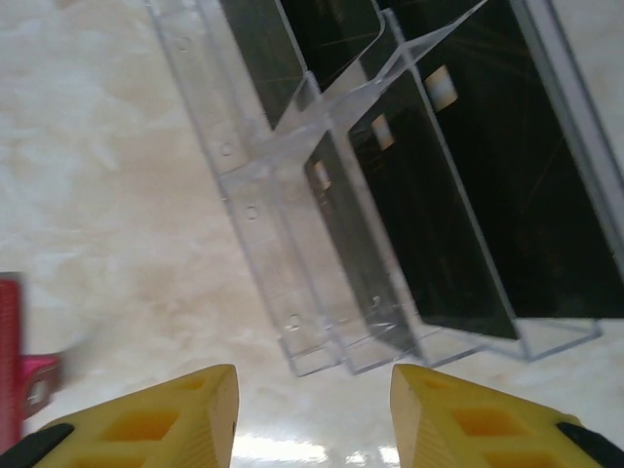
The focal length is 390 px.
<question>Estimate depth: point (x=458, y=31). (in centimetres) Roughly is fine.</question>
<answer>11 centimetres</answer>
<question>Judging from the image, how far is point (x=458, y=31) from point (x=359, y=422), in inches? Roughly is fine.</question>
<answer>7 inches</answer>
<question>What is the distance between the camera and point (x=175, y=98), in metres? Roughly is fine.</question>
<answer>0.20 metres</answer>
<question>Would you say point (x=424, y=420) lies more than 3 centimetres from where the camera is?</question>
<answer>Yes</answer>
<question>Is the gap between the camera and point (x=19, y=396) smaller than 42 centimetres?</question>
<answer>Yes</answer>
